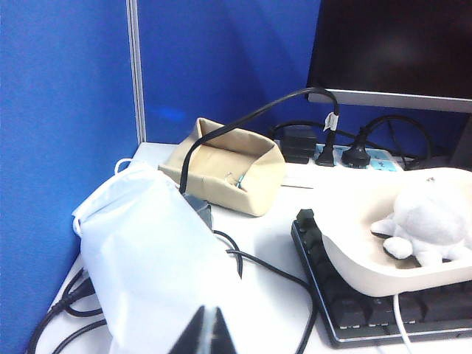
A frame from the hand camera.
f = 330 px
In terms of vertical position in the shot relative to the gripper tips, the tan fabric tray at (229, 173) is further up.
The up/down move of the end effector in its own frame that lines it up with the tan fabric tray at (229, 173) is 0.12 metres down.
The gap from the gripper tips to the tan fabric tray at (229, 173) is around 0.32 metres.
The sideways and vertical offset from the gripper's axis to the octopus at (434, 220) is 0.16 metres right and 0.08 metres down.
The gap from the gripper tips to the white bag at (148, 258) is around 0.17 metres.
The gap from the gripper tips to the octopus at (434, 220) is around 0.23 metres.
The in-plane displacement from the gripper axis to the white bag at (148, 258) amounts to 0.06 metres left and 0.09 metres down.
